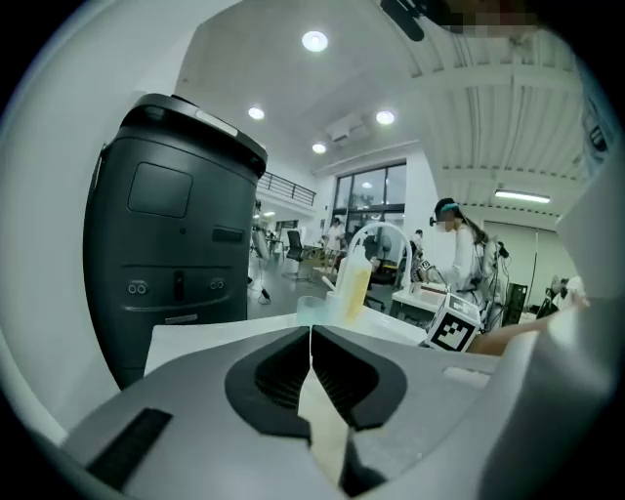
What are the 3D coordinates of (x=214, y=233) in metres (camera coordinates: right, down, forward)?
(-0.296, -0.054, 0.399)

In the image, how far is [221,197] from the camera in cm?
40.0

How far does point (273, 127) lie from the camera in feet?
13.727

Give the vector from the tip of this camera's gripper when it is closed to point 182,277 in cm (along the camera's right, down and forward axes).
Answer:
(-36.9, 2.0, 22.0)

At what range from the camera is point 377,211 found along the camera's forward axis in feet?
16.819

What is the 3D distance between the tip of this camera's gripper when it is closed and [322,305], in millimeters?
279

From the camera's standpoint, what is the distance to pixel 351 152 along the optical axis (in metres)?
5.025

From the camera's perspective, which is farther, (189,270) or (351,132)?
(351,132)

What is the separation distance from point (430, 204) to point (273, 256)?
5231mm

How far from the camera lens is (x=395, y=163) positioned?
4.470 m

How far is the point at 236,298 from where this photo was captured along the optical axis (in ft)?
1.642

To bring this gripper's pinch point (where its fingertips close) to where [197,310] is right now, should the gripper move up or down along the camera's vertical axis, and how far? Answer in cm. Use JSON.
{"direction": "down", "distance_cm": 12.7}

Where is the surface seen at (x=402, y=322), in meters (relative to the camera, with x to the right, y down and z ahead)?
(0.346, 0.272, 0.480)

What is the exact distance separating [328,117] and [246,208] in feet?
17.028

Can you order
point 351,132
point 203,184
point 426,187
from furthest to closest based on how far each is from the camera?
point 351,132 > point 426,187 > point 203,184

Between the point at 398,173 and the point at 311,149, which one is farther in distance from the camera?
the point at 311,149

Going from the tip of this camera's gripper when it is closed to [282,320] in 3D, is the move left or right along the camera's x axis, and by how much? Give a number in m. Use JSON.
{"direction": "left", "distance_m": 0.090}

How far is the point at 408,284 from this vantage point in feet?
1.363

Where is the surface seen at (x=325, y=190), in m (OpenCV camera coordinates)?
(0.624, -2.785, 6.444)

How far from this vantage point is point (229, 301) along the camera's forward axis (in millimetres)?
468

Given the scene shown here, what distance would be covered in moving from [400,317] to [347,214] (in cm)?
561.8

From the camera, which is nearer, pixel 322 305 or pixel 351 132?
pixel 322 305

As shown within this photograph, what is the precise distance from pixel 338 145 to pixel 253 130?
10.576ft

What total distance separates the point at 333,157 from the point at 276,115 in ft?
9.478

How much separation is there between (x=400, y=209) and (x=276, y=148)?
5326 mm

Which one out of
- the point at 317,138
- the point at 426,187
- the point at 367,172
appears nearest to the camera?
the point at 426,187

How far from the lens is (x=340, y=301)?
0.419 metres
